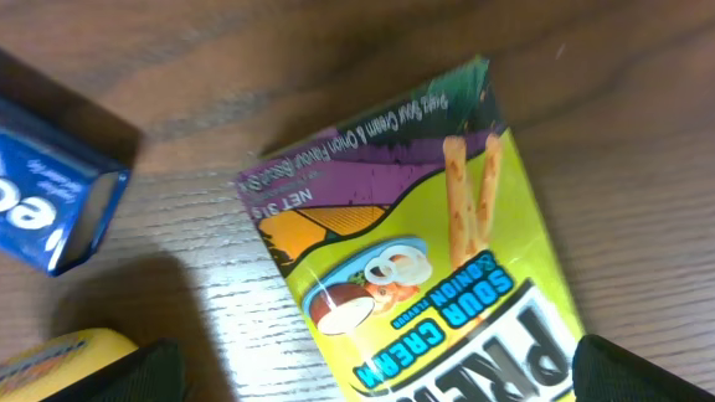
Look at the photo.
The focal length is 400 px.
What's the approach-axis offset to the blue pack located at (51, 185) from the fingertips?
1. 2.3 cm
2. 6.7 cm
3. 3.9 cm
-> 3.
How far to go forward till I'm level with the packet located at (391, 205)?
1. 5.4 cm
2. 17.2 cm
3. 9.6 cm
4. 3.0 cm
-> 4.
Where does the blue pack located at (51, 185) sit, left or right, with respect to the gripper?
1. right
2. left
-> 2.
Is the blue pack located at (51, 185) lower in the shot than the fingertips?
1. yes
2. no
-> 2.
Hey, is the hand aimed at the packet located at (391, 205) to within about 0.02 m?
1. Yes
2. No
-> 2.
